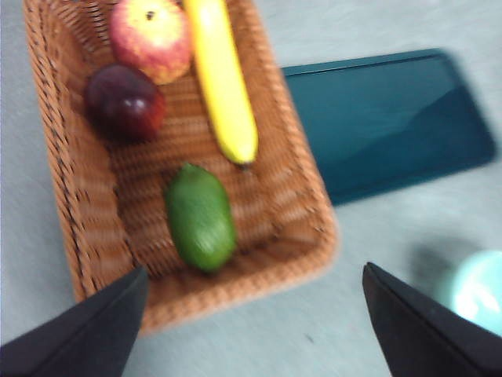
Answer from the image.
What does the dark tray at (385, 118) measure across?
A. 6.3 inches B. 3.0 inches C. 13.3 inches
A
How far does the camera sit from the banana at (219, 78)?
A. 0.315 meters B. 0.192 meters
A
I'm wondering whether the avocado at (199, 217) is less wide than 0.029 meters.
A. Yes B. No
B
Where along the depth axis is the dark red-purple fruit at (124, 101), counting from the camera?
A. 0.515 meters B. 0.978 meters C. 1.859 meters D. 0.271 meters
D
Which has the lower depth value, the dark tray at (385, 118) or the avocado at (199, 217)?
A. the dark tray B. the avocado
B
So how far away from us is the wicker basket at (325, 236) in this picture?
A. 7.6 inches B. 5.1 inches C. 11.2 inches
C
